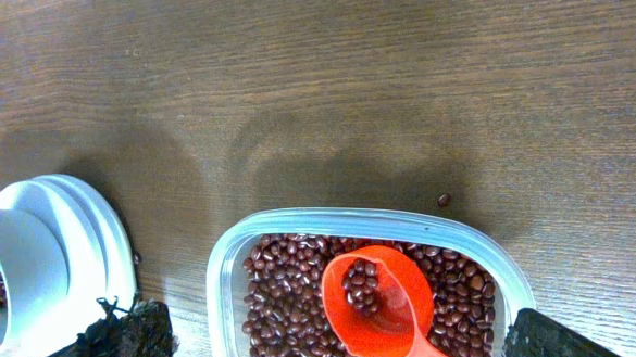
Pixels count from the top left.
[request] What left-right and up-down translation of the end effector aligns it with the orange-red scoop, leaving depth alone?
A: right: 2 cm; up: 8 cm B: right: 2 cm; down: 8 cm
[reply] B
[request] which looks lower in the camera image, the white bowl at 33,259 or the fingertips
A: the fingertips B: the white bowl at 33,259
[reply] A
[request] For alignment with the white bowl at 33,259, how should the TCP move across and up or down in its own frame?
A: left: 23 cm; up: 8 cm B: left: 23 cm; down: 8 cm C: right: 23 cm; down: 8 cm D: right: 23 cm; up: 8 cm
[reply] B
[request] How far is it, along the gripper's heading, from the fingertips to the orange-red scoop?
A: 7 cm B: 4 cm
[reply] A
